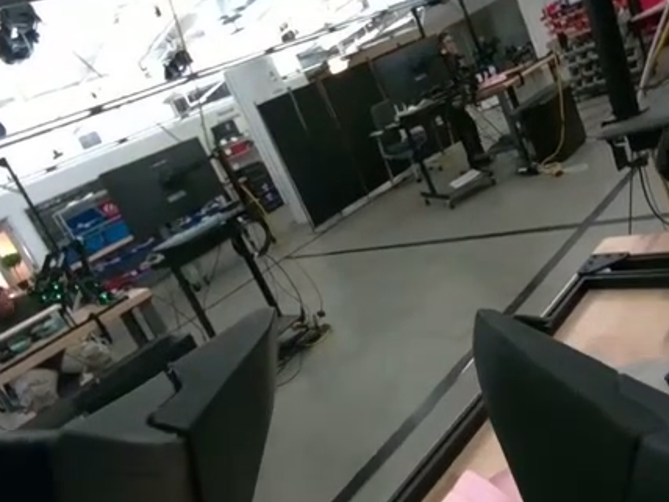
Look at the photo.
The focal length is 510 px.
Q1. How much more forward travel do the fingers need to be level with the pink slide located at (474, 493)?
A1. 25.8 centimeters

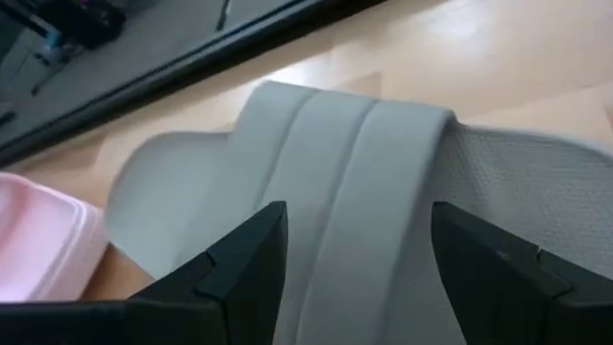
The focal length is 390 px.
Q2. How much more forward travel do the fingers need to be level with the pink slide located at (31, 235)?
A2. 15.5 centimeters

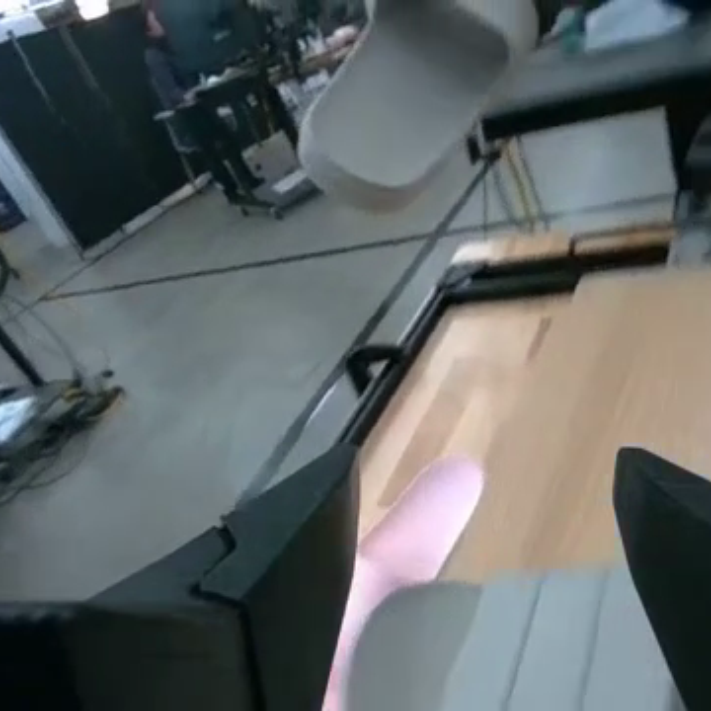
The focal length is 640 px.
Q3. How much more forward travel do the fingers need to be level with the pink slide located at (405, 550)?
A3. 32.7 centimeters

